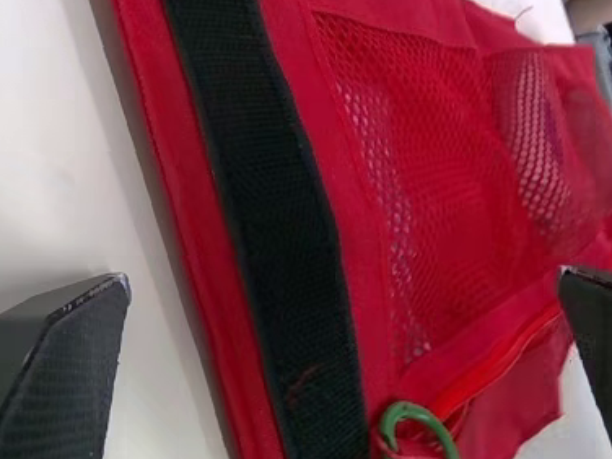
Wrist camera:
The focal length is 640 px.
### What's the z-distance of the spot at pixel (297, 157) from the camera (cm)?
12.5

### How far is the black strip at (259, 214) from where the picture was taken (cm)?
11.6

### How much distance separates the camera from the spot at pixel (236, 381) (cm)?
10.9

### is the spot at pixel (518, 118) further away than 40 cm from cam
No.

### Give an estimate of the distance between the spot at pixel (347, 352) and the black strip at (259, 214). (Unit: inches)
1.3

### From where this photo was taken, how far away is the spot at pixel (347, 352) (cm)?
12.3

